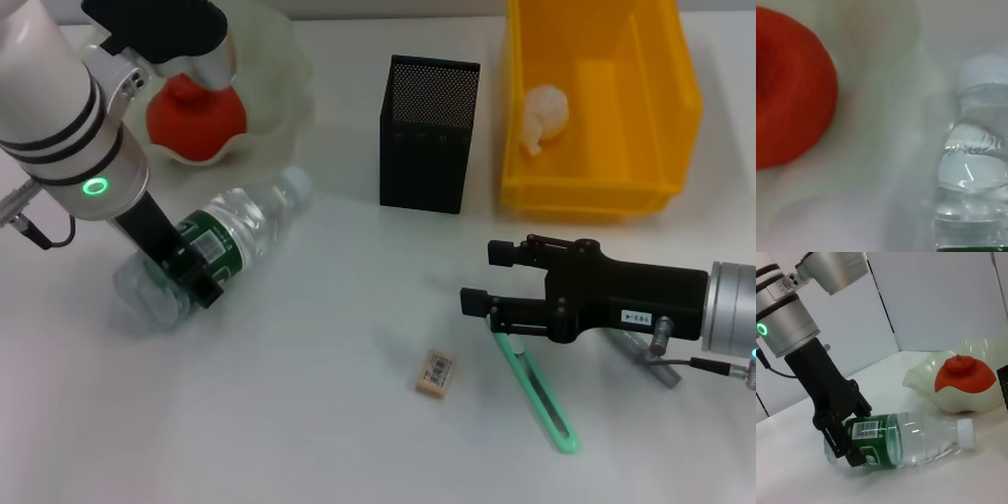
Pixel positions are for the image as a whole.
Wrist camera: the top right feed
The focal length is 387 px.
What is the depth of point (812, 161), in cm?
22.6
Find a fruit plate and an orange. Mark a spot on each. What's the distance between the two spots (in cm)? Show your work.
Fruit plate: at (858, 111), depth ≈ 22.9 cm
Orange: at (763, 86), depth ≈ 18.7 cm
Offset in the image plane ≈ 4.1 cm
Depth offset = 22.9 - 18.7 = 4.2 cm
Straight-line distance = sqrt(offset in the image plane^2 + depth offset^2) = sqrt(4.1^2 + 4.2^2) = 5.9 cm
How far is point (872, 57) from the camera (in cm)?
23.0
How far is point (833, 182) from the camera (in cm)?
22.5
